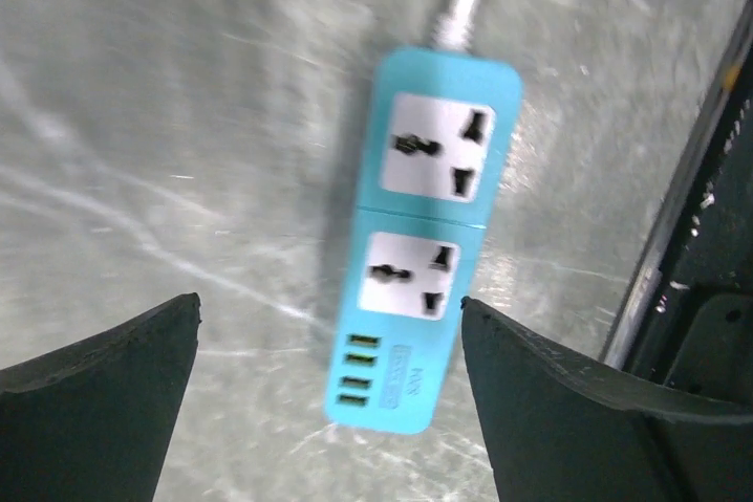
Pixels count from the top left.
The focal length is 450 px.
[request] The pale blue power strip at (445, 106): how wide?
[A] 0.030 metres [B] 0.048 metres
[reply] B
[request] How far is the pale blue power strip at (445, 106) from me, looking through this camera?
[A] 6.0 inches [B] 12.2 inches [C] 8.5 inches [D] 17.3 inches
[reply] A
